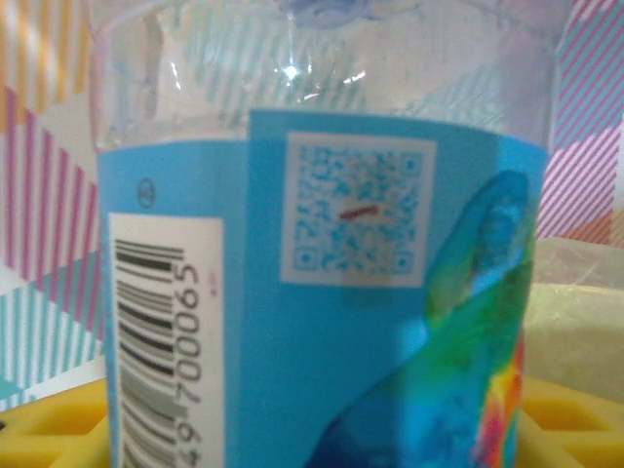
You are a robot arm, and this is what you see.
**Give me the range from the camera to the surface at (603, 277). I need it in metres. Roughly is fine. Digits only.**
0.15

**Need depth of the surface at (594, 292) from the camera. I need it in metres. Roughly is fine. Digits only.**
0.15

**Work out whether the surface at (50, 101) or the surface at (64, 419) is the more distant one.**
surface at (50, 101)

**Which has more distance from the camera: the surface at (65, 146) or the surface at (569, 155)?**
surface at (569, 155)

